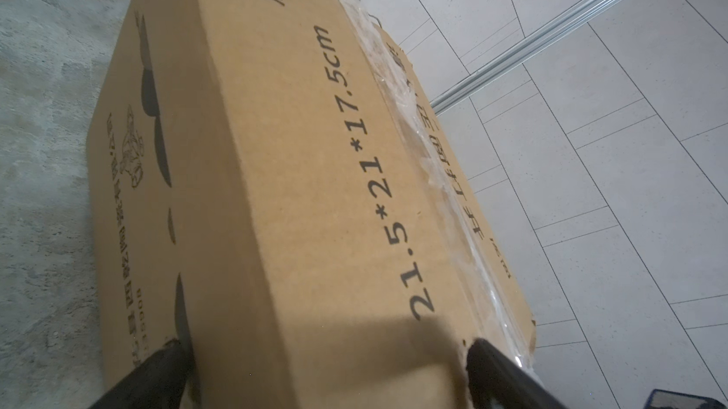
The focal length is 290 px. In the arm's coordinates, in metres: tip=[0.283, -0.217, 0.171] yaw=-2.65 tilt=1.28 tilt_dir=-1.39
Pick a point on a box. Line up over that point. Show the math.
Box: at (280, 182)
Where the gripper would land: (323, 356)
Gap right in the picture ~ -0.038 m
Gap up in the picture ~ 0.032 m
Picture right, in the arm's axes = (cos(yaw), sin(yaw)) = (cos(-2.65), sin(-2.65)) = (-0.882, -0.472)
Picture up, in the arm's axes = (-sin(yaw), cos(yaw)) = (0.472, -0.882)
Move = gap right * picture right + gap up * picture up = -0.038 * (-0.882, -0.472) + 0.032 * (0.472, -0.882) = (0.049, -0.010) m
Target = tip + move = (0.283, -0.217) + (0.049, -0.010) = (0.332, -0.227) m
Length of the move = sqrt(0.049**2 + (-0.010)**2) = 0.050 m
Lined up before moving (within 0.02 m)? 0.050 >= 0.02, so no
